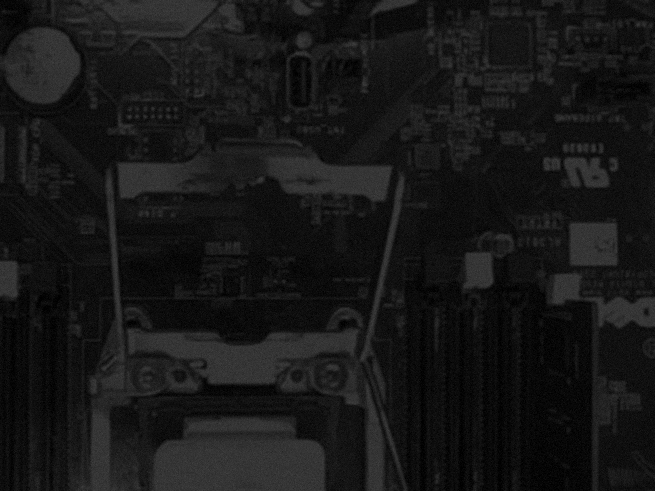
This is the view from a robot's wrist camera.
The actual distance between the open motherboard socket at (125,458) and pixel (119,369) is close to 2.3 cm.
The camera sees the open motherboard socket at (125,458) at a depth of 21.0 cm.
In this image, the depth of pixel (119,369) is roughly 21.0 cm.
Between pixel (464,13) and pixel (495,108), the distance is 2.7 cm.
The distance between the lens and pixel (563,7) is 23.6 cm.
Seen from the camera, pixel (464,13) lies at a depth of 23.2 cm.
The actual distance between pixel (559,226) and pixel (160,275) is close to 10.8 cm.
